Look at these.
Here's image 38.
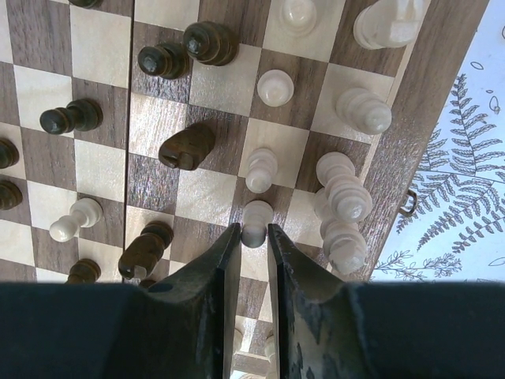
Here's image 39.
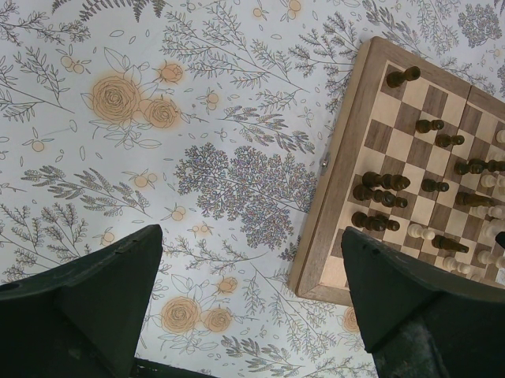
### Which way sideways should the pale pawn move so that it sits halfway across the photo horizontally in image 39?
left

